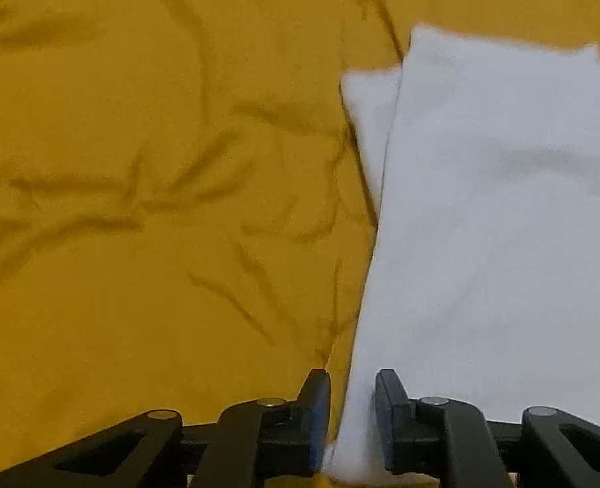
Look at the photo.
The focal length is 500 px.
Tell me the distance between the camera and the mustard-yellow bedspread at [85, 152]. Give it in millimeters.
It's 248 millimetres away.

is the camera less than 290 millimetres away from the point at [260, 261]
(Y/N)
Y

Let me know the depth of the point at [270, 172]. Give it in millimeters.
Its depth is about 242 millimetres.

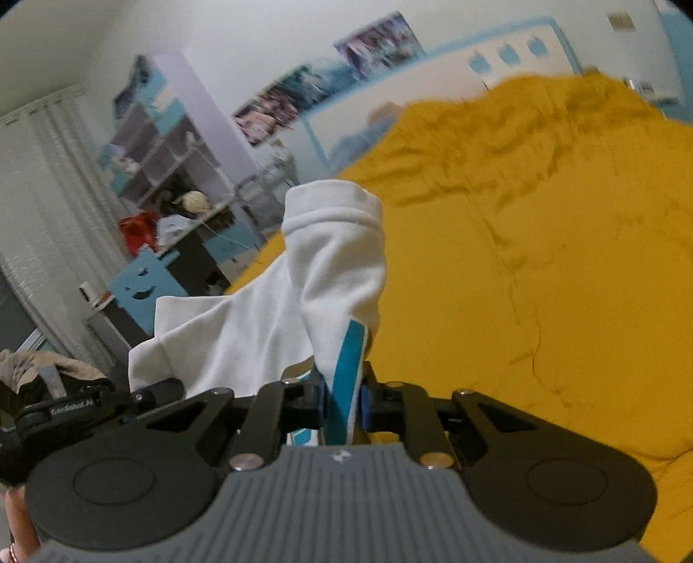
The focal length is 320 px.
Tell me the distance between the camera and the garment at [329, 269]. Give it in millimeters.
It's 129 millimetres away.

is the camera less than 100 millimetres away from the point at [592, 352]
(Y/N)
N

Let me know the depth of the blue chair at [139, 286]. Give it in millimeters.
Its depth is about 1624 millimetres.

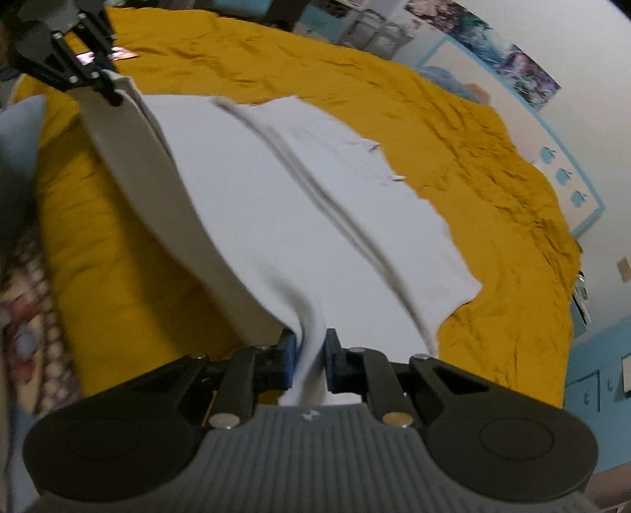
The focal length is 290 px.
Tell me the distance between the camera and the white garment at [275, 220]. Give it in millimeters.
It's 327 millimetres away.

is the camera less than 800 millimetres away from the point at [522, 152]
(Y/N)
N

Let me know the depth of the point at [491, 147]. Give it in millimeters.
Its depth is about 1161 millimetres.

